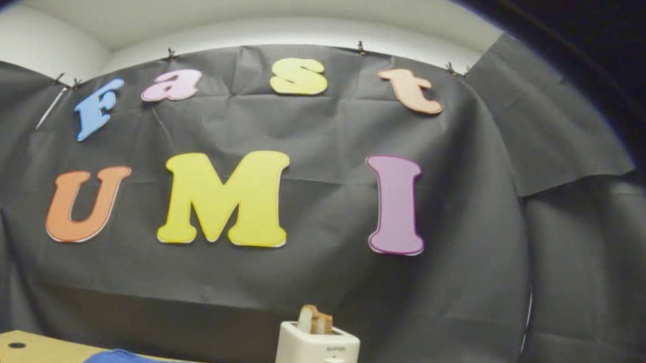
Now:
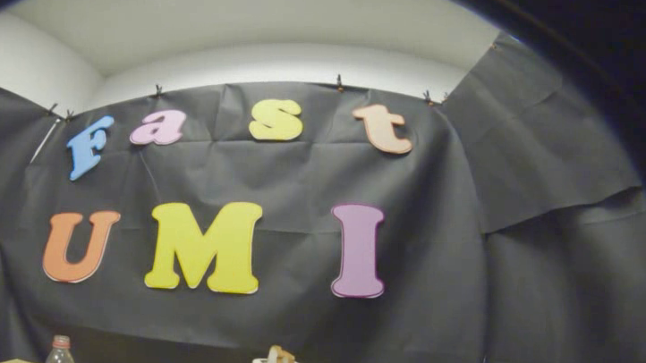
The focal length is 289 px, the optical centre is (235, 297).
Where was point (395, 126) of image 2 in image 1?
[423, 89]
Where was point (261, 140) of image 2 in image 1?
[284, 94]
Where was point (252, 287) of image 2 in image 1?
[280, 239]
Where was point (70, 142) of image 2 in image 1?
[77, 106]
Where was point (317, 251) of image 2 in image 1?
[351, 203]
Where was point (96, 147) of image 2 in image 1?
[105, 108]
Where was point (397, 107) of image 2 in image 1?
[422, 73]
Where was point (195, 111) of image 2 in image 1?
[211, 70]
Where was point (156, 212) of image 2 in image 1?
[170, 163]
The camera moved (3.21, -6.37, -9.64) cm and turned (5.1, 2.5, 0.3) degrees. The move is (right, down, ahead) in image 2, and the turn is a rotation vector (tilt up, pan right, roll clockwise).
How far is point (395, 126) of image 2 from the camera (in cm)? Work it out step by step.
In image 1: (423, 89)
Lens distortion: too large to triangulate
Estimated depth ≈ 76.4 cm
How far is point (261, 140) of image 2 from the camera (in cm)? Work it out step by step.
In image 1: (284, 94)
Lens distortion: too large to triangulate
Estimated depth ≈ 88.3 cm
